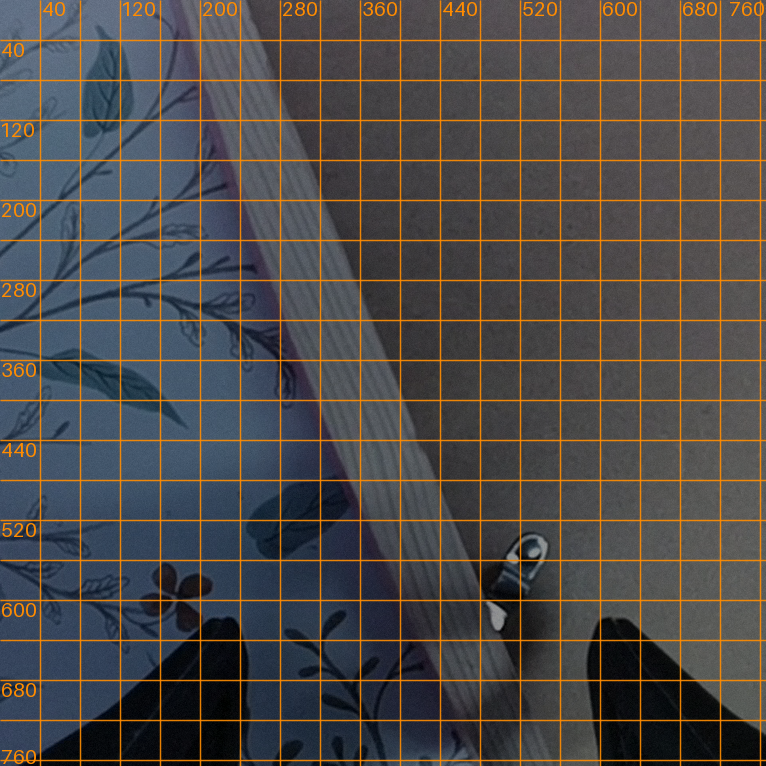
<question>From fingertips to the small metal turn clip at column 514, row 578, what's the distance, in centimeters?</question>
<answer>2.8</answer>
